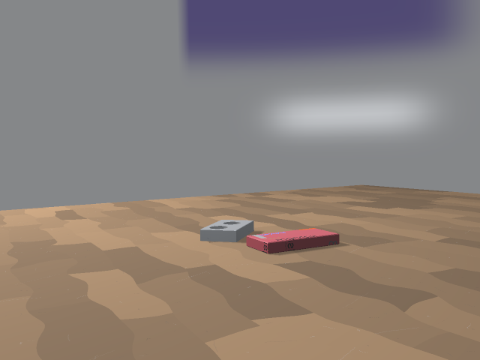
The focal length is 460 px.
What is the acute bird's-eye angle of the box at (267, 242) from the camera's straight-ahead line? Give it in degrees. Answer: 63
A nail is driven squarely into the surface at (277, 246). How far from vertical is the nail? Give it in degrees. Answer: 89
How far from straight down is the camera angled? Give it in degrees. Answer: 86
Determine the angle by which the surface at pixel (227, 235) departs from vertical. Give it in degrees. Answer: 0
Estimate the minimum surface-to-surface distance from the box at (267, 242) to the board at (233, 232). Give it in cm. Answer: 2.5
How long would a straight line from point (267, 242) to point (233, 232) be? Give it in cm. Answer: 7.2
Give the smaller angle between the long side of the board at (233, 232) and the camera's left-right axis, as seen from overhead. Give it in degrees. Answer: 73
